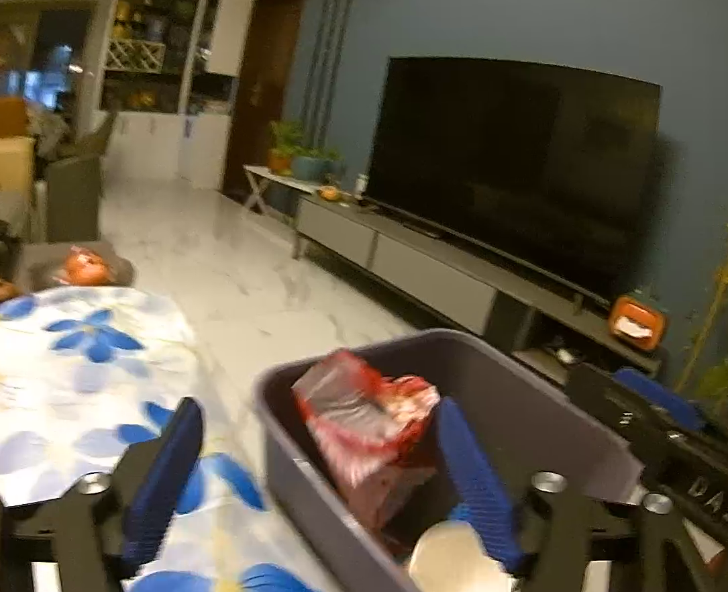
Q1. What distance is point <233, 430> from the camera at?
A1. Point <233, 430> sits about 28.6 cm away.

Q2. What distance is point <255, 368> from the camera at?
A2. Point <255, 368> sits about 130.7 cm away.

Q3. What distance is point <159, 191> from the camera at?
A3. Point <159, 191> sits about 362.9 cm away.

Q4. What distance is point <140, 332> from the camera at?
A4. Point <140, 332> sits about 34.8 cm away.

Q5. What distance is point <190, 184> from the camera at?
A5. Point <190, 184> sits about 414.6 cm away.

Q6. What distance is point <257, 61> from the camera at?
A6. Point <257, 61> sits about 351.5 cm away.

